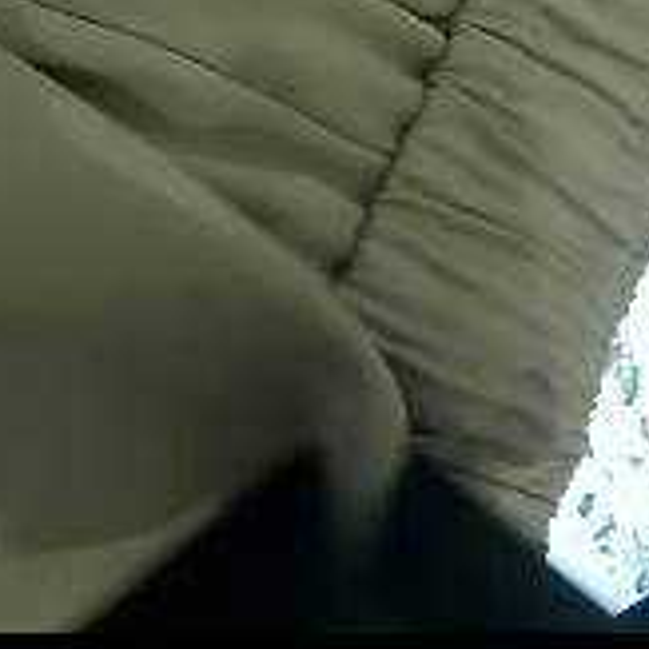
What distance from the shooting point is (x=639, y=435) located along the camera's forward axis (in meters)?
0.22

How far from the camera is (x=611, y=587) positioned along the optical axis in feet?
0.73

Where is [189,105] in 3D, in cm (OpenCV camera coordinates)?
(-2.2, -3.6, 15.9)

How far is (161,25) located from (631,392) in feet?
0.42

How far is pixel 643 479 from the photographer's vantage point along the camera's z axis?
22.0cm

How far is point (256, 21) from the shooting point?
6.41 inches

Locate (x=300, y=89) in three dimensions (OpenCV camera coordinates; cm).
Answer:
(-0.4, -4.1, 16.5)

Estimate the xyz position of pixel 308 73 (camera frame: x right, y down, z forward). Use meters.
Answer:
(-0.003, -0.044, 0.166)

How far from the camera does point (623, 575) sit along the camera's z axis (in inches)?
8.78

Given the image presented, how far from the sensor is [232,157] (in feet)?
0.54

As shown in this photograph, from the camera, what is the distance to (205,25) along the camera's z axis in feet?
0.52

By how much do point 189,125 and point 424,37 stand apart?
4.8 cm

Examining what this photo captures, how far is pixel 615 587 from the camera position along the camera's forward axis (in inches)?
8.77

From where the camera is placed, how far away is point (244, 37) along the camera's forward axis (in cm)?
16.2
